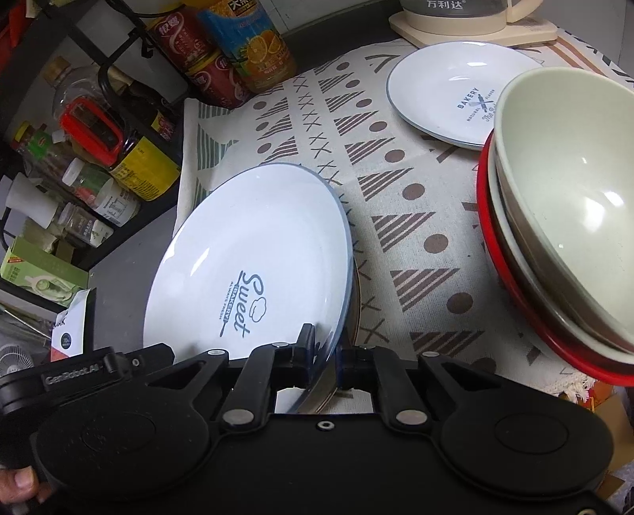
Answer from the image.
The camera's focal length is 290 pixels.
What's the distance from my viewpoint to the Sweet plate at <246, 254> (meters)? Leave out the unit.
0.209

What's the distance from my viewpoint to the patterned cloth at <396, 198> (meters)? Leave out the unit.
0.221

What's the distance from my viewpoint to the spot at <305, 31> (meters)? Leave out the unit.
0.347

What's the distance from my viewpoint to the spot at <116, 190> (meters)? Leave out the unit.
0.326

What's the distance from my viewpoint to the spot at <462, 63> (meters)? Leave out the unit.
0.236

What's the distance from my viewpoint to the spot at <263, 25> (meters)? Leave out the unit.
0.278

